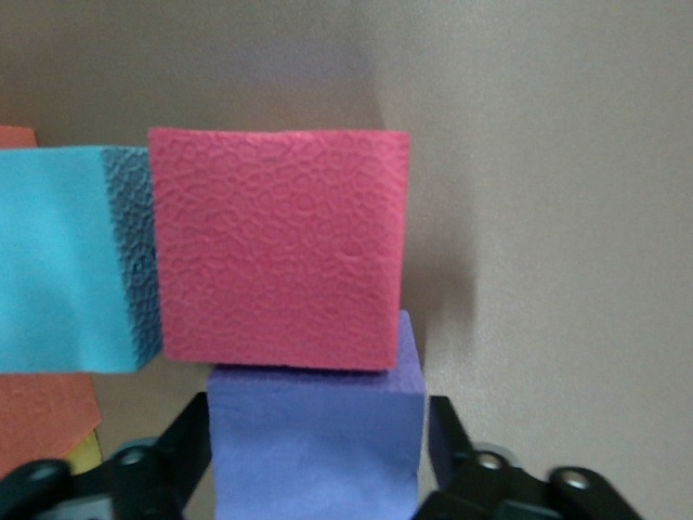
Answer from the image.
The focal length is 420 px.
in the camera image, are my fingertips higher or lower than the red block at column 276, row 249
Lower.
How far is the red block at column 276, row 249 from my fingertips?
0.093 meters.
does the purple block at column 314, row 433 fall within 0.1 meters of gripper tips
Yes.
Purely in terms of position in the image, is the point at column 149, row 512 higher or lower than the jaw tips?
Lower.
